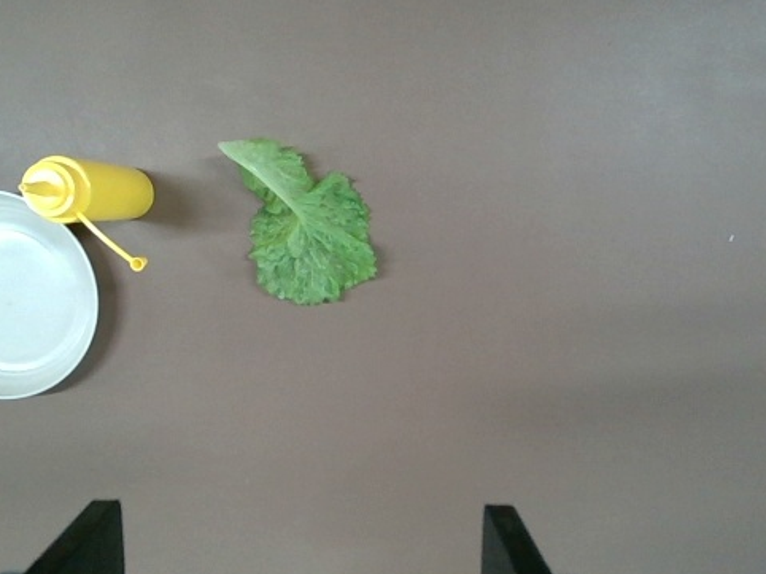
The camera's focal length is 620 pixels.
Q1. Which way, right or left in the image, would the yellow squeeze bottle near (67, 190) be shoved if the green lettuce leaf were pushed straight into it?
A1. Left

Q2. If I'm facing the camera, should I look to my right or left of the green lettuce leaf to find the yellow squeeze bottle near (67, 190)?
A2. Right

